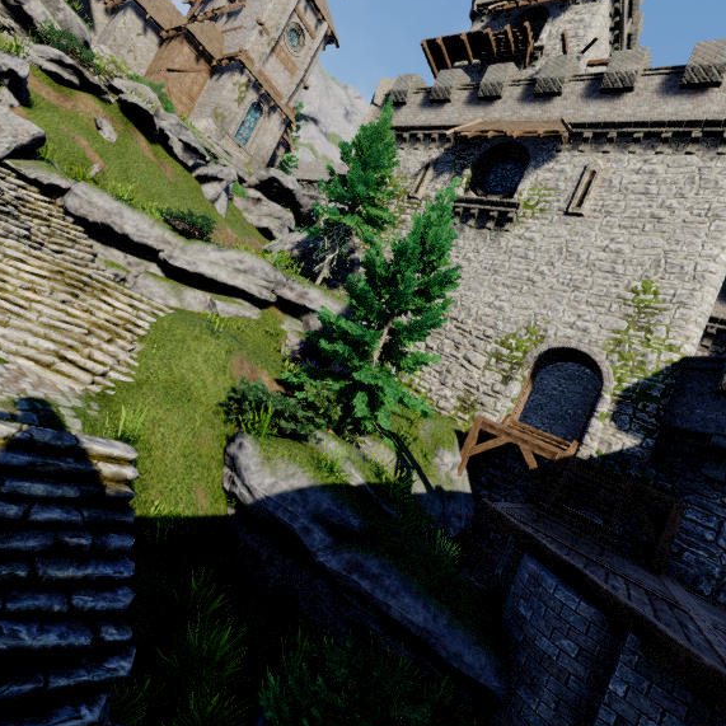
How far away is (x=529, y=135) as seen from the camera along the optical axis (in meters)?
19.0

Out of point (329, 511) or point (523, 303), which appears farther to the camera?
point (523, 303)

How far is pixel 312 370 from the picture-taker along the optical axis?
1213 centimetres

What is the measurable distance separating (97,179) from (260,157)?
69.2ft

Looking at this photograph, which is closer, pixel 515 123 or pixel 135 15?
pixel 515 123

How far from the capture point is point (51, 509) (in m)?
4.85

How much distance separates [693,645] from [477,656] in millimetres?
2827

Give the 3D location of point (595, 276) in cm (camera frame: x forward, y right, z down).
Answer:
(1657, 949, -355)

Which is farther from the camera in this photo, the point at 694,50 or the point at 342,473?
the point at 694,50

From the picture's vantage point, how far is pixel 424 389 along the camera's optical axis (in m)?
17.9

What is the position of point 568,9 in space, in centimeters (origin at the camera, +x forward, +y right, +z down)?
(2753, 1425, -2449)

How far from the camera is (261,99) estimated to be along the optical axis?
33083 millimetres

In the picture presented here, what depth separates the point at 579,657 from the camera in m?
5.91

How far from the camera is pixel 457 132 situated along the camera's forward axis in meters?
21.9

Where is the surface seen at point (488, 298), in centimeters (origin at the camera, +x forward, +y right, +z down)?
(1860, 576, -299)

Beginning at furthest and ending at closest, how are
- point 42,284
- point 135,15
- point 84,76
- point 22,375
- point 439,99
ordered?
point 135,15
point 439,99
point 84,76
point 42,284
point 22,375

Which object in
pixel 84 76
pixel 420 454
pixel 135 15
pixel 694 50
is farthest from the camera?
pixel 135 15

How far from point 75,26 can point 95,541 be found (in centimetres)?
2977

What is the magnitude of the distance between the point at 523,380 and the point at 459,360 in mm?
2738

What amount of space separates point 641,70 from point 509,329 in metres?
12.6

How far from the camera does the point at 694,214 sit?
15.4 m

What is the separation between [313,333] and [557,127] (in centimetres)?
1564

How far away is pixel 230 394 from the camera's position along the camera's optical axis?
29.1 ft
